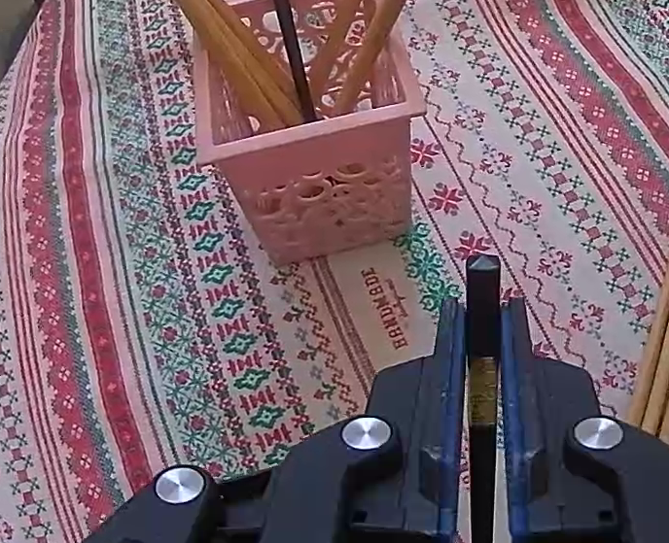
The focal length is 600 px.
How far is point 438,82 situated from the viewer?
1.025 ft

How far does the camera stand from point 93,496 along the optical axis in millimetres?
253

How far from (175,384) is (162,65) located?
190 millimetres

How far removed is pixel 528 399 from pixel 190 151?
0.864 feet

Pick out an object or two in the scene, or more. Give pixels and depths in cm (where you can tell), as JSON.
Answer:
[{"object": "patterned tablecloth", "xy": [585, 3], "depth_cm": 31.7}, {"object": "pink lattice basket", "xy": [318, 158], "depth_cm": 20.3}, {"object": "black chopstick", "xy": [483, 469]}]

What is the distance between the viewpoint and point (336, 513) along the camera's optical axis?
7.1 cm

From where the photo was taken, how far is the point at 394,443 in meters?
0.08

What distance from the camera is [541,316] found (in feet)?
0.84

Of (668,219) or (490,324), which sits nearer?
(490,324)

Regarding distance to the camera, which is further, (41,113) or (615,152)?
(41,113)

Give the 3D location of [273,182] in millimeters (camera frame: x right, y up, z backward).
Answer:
(-22, 31, -211)

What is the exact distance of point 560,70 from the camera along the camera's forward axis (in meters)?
0.30

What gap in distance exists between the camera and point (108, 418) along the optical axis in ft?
0.87

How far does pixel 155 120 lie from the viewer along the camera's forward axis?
1.073 feet

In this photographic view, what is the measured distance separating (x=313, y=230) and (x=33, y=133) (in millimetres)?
211

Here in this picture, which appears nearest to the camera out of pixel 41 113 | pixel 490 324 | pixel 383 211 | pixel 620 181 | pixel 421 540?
pixel 421 540

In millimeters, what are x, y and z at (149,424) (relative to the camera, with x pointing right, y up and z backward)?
(-88, -71, -262)

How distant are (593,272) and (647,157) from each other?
74 mm
